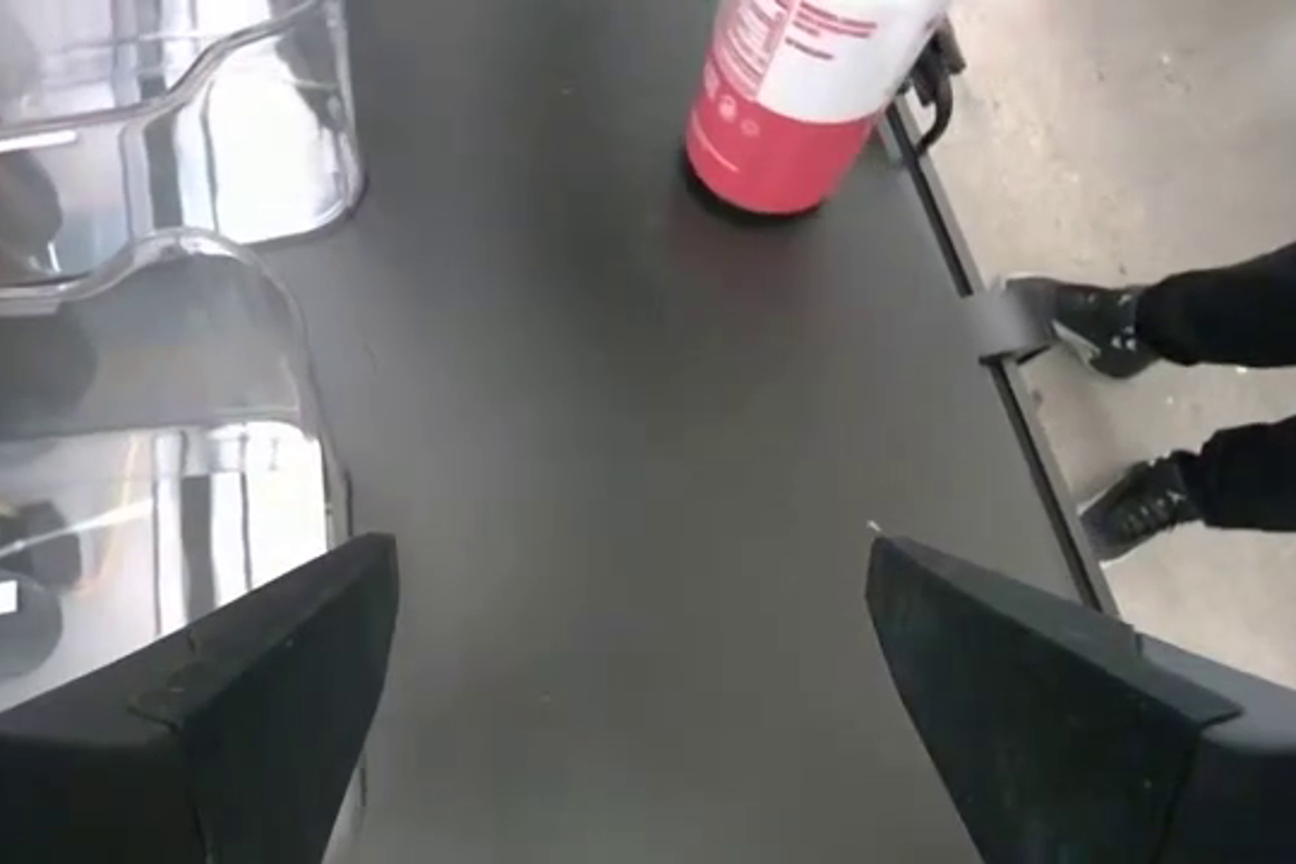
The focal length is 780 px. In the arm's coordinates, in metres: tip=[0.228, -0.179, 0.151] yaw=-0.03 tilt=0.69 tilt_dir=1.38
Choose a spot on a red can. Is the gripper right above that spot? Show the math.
Red can: at (812, 58)
Where the gripper would land: (541, 653)
Offset right in the image: about 0.070 m
Offset up in the image: about 0.167 m
Image right, in the arm's axes = (cos(yaw), sin(yaw)) = (cos(-0.03), sin(-0.03)) = (1.000, -0.030)
Image up, in the arm's axes = (-sin(yaw), cos(yaw)) = (0.030, 1.000)
Move = offset right * image right + offset up * image up = 0.070 * (1.000, -0.030) + 0.167 * (0.030, 1.000) = (0.075, 0.165) m
Goal = tip + move = (0.228, -0.179) + (0.075, 0.165) = (0.303, -0.014) m
Distance to move = sqrt(0.075^2 + 0.165^2) = 0.181 m
Lined up (within 0.02 m)? 0.181 >= 0.02, so no
